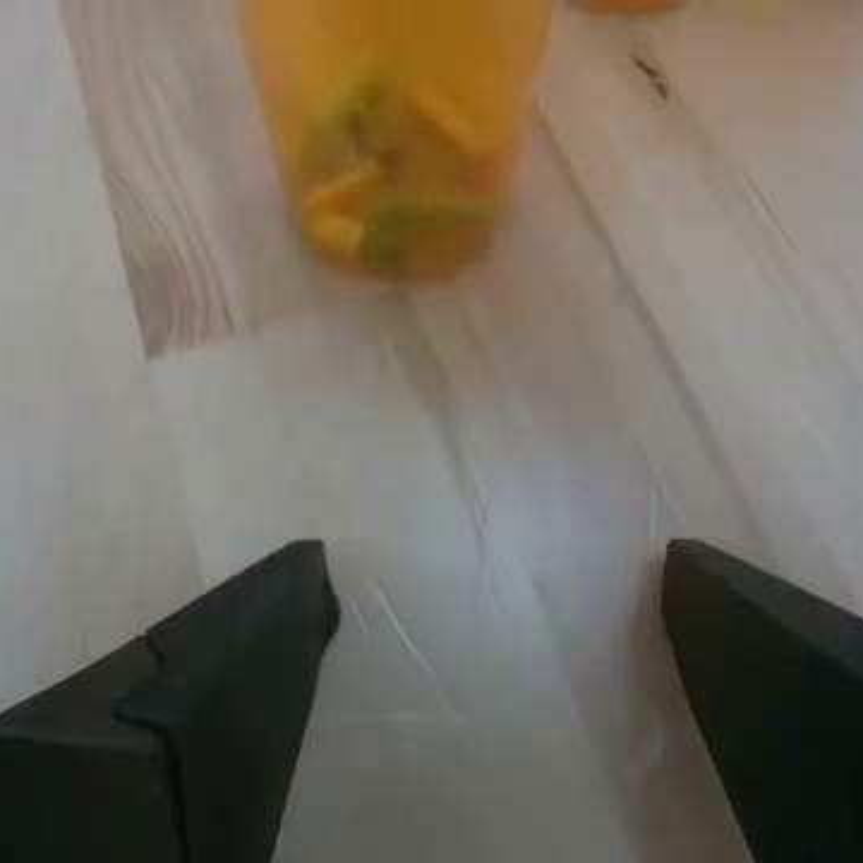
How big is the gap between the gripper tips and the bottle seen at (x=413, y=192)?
about 5.4 centimeters

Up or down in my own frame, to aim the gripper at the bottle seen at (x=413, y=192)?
up

